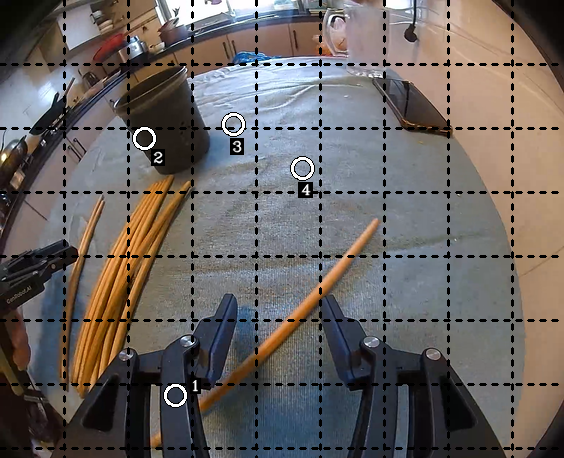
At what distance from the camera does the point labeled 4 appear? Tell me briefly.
Roughly 18.5 cm from the viewpoint.
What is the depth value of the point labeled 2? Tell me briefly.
Somewhere near 16.3 cm.
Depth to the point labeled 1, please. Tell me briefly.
4.9 cm, roughly.
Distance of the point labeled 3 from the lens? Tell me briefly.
It's 23.7 cm away.
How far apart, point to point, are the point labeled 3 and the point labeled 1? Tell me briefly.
That's roughly 27.1 cm.
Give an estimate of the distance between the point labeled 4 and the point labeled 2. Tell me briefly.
Somewhere around 15.7 cm.
